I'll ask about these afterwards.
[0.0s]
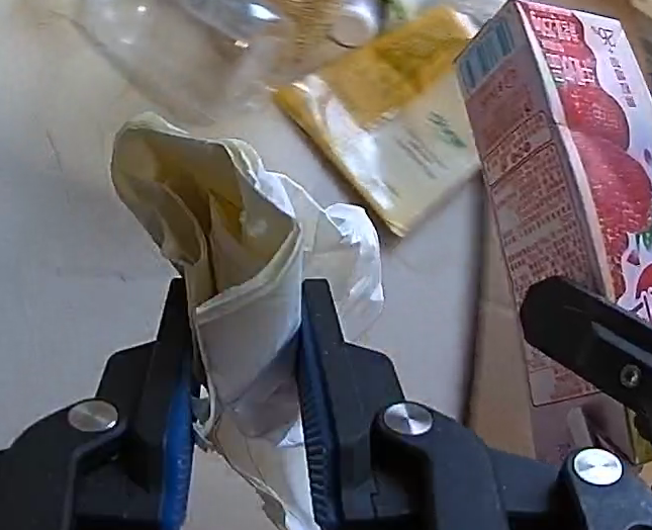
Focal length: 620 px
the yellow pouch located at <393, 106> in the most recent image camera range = 12.1 in.
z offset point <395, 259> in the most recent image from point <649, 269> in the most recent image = 5.1 in.
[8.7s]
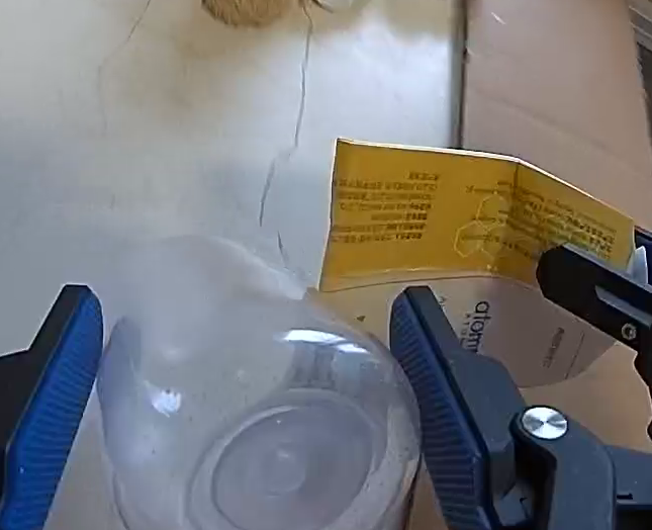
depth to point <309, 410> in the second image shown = 4.0 in.
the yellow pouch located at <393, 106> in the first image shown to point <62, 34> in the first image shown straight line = 6.5 in.
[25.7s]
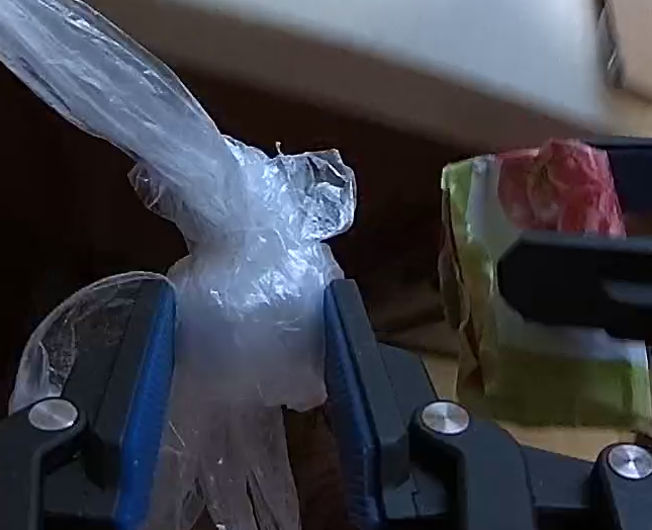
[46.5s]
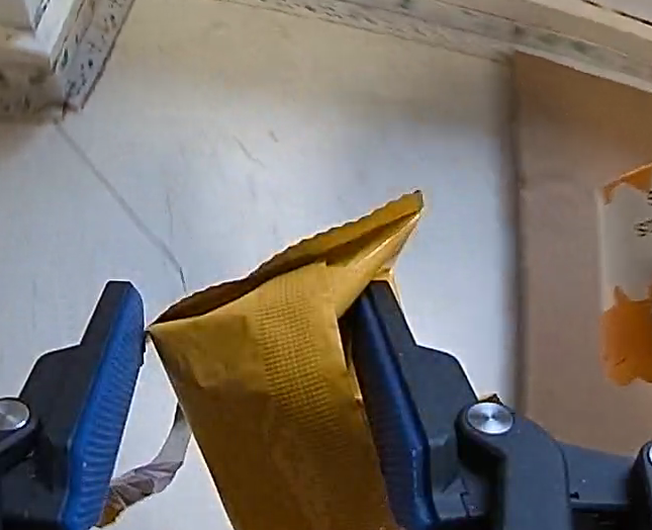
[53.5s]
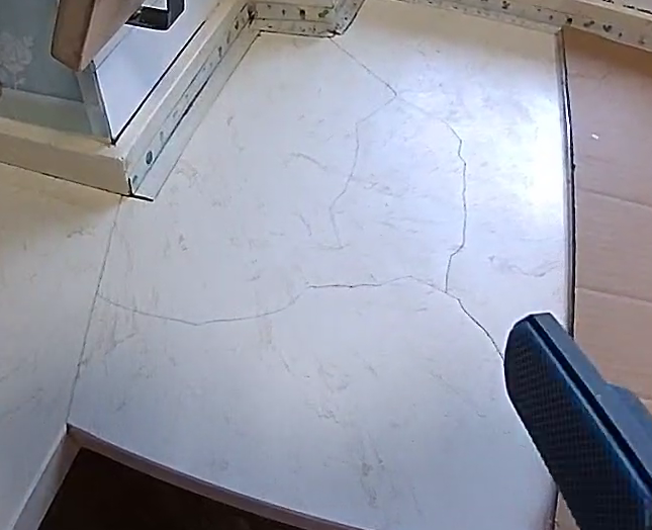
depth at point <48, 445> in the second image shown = 3.3 in.
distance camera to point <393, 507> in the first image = 3.0 in.
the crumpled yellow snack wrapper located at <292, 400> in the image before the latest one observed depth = 4.5 in.
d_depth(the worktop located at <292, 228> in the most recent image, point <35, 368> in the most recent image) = 3.1 in.
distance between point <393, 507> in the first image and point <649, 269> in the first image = 4.5 in.
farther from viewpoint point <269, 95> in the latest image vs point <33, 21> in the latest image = Point <269, 95> in the latest image.
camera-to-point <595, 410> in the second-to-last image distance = 11.3 in.
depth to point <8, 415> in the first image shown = 7.8 in.
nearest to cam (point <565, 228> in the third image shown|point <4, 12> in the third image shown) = Point <4, 12> in the third image shown.
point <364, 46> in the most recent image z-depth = 22.7 in.
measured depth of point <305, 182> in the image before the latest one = 11.7 in.
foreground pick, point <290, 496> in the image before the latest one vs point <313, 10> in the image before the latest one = Point <290, 496> in the image before the latest one.
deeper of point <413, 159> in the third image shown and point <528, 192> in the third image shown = Point <413, 159> in the third image shown.
